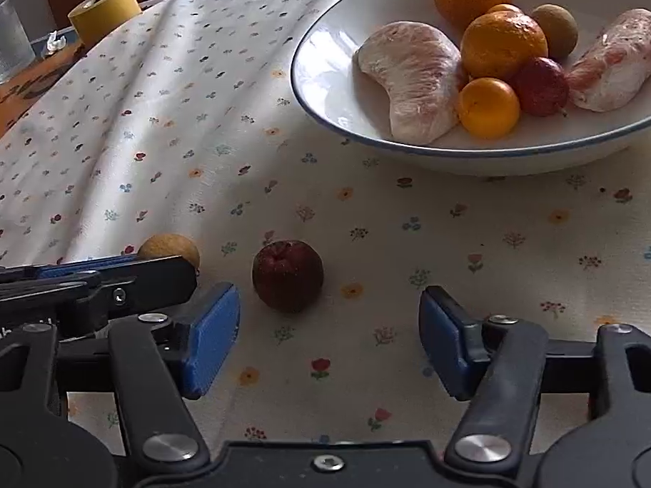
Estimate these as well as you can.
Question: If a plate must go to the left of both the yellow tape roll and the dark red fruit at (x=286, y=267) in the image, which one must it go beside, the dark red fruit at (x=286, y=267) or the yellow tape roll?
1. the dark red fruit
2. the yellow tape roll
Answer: 2.

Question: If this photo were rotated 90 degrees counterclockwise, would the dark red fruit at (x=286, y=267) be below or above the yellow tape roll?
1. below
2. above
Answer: 2.

